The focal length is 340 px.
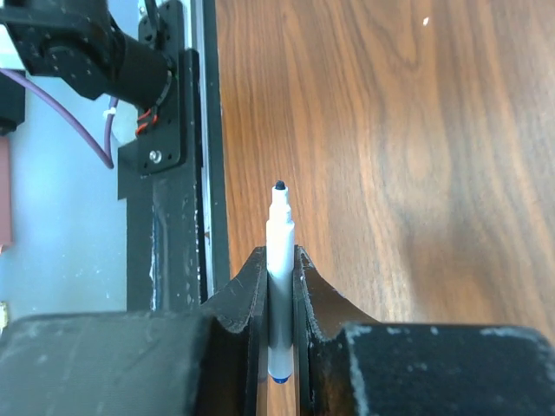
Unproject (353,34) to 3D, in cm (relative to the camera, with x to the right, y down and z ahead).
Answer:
(5.5, -14.2, 26.8)

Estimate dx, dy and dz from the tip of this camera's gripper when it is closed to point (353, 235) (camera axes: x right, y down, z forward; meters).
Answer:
(0.052, -0.002, 0.101)

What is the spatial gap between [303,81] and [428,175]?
0.134m

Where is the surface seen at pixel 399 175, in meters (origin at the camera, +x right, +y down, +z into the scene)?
(0.080, -0.026, 0.237)

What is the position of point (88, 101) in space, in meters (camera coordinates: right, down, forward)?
(-0.275, -0.157, 0.475)

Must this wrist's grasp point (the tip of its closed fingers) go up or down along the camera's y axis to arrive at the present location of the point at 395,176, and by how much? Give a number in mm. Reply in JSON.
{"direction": "up", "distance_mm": 44}

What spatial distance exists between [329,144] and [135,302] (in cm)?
26.6

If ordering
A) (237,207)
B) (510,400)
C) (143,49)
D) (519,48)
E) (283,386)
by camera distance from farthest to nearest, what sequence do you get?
(143,49) → (237,207) → (283,386) → (519,48) → (510,400)

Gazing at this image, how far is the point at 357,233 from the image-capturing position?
24.9cm

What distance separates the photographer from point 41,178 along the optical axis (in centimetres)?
52.5

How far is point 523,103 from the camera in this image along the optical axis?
0.661 feet

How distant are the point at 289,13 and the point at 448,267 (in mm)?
254

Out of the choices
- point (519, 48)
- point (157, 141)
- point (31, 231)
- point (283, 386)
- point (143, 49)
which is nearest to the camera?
point (519, 48)

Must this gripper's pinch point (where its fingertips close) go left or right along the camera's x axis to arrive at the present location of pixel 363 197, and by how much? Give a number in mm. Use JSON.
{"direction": "right", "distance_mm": 59}

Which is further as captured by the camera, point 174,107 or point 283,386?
point 174,107

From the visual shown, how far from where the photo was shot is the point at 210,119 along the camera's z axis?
1.146 ft

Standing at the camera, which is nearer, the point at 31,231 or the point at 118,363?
the point at 118,363

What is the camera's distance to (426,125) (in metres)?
0.231

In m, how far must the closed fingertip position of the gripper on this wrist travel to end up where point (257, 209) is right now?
0.155

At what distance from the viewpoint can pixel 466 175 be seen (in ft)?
0.703

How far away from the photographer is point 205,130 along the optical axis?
354 millimetres

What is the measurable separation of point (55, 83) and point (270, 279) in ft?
1.995

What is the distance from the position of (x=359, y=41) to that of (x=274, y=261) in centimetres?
22.4

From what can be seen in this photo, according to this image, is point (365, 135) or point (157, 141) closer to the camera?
point (365, 135)

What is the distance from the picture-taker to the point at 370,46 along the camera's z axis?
0.850 feet

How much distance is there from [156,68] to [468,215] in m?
0.316

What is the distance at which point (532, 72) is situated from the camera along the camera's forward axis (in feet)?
0.659
